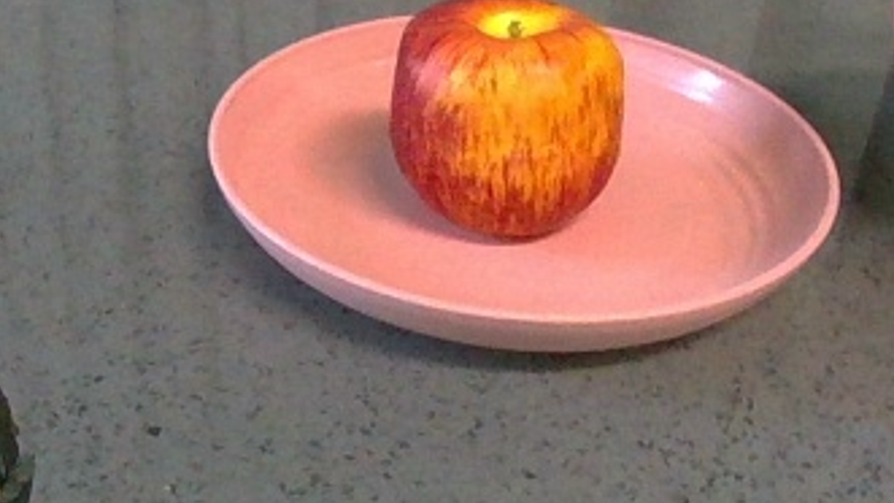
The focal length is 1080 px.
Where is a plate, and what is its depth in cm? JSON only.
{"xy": [717, 204], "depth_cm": 34.9}
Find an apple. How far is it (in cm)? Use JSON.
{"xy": [506, 96], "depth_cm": 29.5}
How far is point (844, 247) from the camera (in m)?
0.344
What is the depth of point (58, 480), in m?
0.251
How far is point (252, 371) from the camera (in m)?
0.285
